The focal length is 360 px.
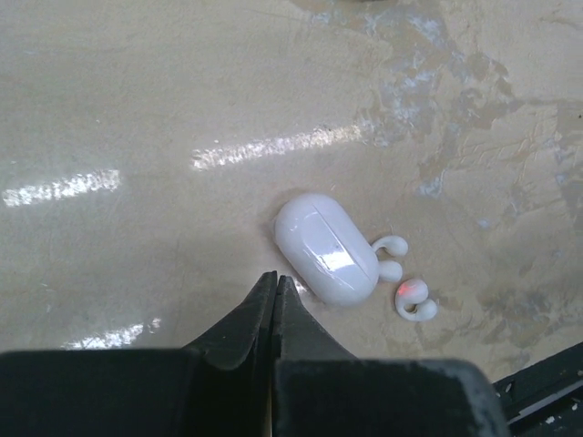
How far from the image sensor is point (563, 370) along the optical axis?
25.9cm

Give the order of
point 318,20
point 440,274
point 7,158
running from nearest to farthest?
point 7,158 → point 318,20 → point 440,274

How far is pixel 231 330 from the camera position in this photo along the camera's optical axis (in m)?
0.08

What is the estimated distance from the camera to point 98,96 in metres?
0.17

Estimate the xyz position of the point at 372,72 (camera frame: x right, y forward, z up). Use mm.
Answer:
(45, 212, 89)

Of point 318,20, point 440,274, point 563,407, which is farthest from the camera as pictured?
point 563,407

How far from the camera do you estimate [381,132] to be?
214 mm

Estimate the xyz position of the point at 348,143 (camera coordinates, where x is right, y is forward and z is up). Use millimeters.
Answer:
(30, 208, 46)

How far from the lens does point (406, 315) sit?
215 mm

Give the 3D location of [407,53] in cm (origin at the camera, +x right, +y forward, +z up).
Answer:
(6.8, 21.8, 10.4)

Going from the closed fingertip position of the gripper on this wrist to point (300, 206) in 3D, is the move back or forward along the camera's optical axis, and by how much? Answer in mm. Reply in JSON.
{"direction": "forward", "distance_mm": 32}

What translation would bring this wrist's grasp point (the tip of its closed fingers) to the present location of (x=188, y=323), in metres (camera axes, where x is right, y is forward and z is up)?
(-0.049, 0.036, -0.029)

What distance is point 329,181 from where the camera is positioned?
205mm

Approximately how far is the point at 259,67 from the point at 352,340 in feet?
0.54

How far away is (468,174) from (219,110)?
16.2 cm

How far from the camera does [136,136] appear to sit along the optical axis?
0.580 feet

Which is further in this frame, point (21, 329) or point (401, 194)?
point (401, 194)

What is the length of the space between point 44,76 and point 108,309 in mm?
116

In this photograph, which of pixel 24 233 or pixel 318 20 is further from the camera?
pixel 318 20

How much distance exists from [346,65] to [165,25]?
101 millimetres

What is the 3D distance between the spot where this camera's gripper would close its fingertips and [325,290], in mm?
45

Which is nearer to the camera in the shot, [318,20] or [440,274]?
[318,20]

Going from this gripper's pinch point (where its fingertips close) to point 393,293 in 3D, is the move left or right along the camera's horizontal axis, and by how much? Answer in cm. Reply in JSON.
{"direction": "right", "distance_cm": 6.7}

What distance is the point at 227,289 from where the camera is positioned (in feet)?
0.62

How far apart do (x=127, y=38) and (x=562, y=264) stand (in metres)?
0.31

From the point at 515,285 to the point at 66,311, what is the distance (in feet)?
0.89

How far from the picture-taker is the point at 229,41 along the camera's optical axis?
0.619 ft
